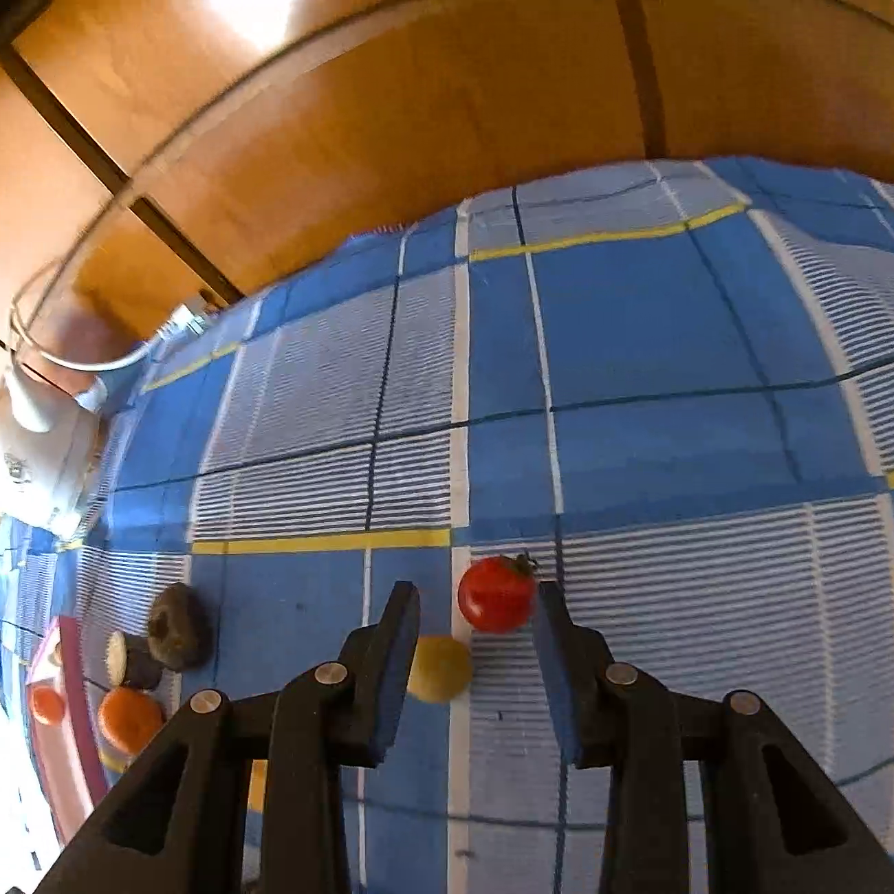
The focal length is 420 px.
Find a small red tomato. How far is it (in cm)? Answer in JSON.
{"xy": [496, 584], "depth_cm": 12.8}
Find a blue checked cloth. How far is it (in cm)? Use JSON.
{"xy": [741, 395], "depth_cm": 14.1}
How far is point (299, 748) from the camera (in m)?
0.055
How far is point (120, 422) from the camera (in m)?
0.329
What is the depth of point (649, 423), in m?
0.150
